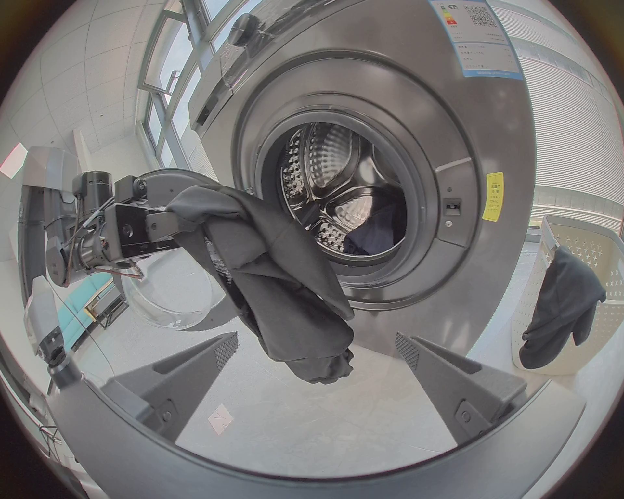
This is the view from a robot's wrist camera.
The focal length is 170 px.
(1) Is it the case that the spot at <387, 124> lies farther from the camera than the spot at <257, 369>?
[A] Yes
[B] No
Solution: B
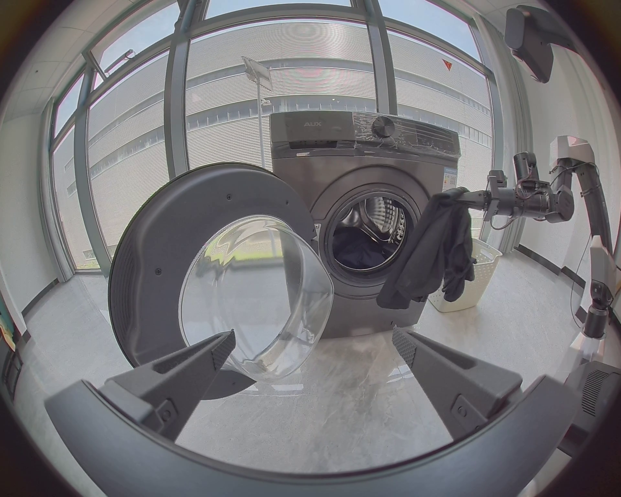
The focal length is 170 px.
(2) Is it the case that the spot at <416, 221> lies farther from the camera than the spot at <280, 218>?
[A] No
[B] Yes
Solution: B
